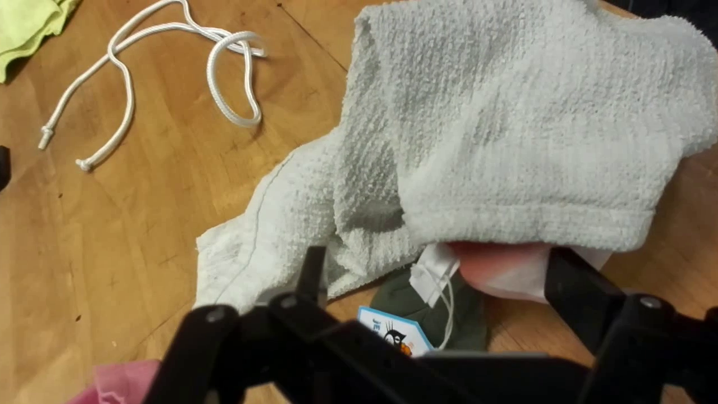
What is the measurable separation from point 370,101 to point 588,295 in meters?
0.12

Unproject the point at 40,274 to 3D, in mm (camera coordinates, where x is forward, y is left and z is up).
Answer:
(395, 308, -67)

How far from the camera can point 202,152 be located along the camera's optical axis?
0.37 m

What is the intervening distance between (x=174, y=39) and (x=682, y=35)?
0.47m

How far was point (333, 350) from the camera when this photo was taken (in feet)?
0.29

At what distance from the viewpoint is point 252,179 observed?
0.33 m

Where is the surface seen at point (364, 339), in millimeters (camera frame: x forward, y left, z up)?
(92, -1, -30)

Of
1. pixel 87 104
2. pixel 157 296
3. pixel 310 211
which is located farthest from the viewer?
pixel 87 104

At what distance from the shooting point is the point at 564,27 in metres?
0.18

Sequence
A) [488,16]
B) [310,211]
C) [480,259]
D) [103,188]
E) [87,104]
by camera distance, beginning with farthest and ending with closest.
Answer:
[87,104] → [103,188] → [310,211] → [488,16] → [480,259]

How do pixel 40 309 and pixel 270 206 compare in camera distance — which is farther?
pixel 40 309

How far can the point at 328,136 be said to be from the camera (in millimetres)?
218

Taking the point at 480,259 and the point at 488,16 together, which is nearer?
the point at 480,259

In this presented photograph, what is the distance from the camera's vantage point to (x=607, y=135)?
0.488ft

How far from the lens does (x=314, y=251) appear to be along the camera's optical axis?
0.488 ft

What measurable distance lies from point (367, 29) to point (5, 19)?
72.6 cm

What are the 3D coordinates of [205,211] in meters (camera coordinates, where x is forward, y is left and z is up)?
(0.335, 0.126, -0.006)

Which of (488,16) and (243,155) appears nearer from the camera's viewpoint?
(488,16)

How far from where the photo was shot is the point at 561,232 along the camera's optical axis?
0.468 ft

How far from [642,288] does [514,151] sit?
0.10m

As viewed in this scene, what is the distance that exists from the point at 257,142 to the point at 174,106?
0.433ft

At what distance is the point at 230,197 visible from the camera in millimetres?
330

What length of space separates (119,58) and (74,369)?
0.37m
